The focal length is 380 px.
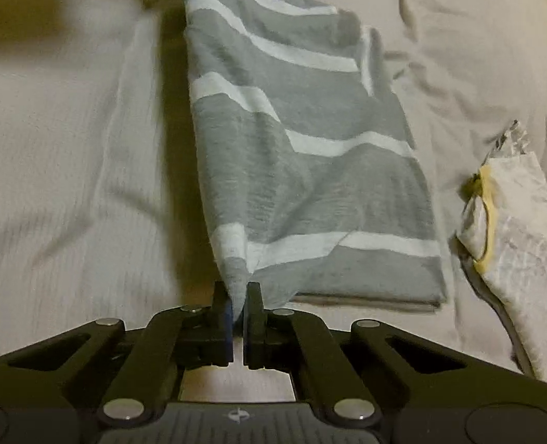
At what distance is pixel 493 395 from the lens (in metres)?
0.058

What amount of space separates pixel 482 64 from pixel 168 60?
42.3cm

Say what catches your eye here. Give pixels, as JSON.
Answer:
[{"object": "striped garment", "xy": [296, 126]}]

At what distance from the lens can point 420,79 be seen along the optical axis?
389 millimetres

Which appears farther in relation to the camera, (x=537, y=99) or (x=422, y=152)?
(x=537, y=99)

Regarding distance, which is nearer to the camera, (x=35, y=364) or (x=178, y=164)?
(x=35, y=364)

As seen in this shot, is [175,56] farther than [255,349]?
Yes

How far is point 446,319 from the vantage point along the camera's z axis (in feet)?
0.936

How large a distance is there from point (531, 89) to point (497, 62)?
80 mm

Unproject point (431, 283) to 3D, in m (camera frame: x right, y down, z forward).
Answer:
(0.111, 0.043, 0.255)

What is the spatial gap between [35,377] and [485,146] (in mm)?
474

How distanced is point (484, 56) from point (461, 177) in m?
0.211

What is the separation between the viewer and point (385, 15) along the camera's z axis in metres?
0.380

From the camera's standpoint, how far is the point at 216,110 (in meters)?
0.175

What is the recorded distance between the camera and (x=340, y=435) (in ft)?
0.175

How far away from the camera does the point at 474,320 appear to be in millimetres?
310

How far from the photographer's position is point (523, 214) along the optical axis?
0.374m

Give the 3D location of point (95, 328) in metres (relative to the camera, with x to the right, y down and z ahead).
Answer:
(-0.042, 0.026, 0.085)
